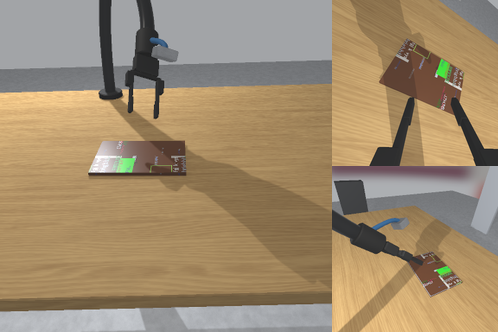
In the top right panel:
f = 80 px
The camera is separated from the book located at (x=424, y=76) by 22.6 centimeters.
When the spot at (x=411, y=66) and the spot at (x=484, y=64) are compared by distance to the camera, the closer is the spot at (x=411, y=66).
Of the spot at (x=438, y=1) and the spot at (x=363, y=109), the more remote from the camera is the spot at (x=438, y=1).
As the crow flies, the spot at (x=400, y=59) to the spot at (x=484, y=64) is 36.8 centimeters.
